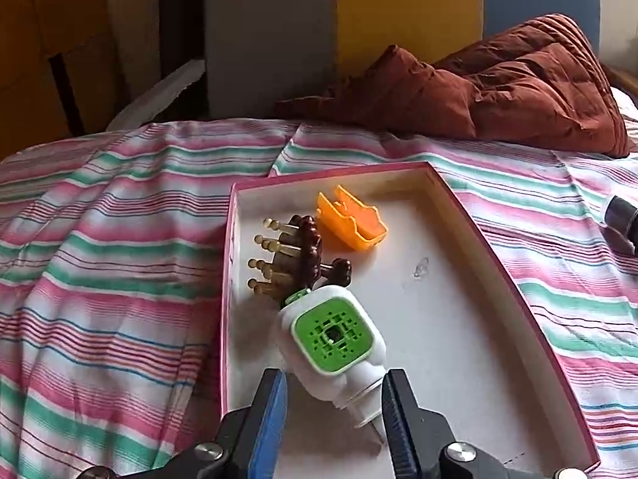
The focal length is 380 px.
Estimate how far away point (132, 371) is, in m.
0.228
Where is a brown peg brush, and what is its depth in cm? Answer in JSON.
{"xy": [302, 254], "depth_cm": 22.9}
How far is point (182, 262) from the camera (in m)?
0.305
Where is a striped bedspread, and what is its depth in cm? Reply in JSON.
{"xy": [95, 279], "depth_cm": 30.0}
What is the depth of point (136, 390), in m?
0.216
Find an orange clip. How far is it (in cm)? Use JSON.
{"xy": [352, 218], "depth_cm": 28.3}
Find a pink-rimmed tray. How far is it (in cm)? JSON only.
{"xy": [522, 322], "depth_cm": 22.3}
